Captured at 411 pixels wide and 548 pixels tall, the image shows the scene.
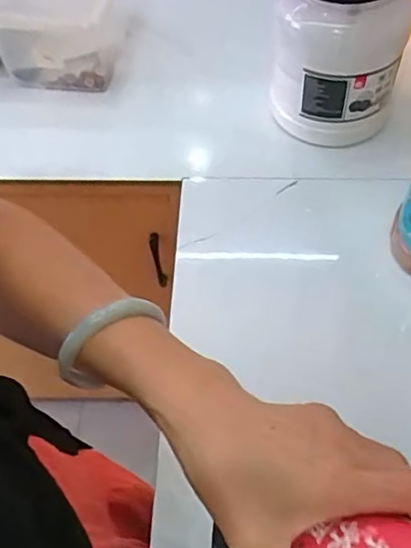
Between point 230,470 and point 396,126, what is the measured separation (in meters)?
0.579

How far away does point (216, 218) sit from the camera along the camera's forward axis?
2.533 ft

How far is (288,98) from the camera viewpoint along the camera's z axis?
0.698 meters

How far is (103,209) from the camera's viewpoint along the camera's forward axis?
749 millimetres

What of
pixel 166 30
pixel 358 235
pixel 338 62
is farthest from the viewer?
pixel 166 30

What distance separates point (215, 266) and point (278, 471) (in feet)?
1.845

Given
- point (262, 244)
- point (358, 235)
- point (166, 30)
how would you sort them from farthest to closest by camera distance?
point (166, 30)
point (262, 244)
point (358, 235)

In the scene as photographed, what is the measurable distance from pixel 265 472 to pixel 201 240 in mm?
548

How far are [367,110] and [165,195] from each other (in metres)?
0.273

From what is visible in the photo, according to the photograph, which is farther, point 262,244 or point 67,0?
point 67,0

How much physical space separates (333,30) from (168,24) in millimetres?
330

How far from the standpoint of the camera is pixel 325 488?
265 millimetres

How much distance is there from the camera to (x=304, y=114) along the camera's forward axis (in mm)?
693

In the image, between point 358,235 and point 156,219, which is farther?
point 156,219

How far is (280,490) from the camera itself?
26.8 cm

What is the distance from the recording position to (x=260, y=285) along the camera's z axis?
2.636 ft

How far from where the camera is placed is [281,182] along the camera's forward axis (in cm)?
70.2

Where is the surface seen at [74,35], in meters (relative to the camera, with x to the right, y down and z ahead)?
(-0.182, -0.334, 0.811)

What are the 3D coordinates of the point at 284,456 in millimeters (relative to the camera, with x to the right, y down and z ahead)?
(39, 91, 272)

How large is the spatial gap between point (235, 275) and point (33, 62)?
0.396 metres

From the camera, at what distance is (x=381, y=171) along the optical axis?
0.690 metres

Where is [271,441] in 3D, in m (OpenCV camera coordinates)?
(0.034, 0.084, 0.277)

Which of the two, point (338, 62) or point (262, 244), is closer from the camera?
point (338, 62)
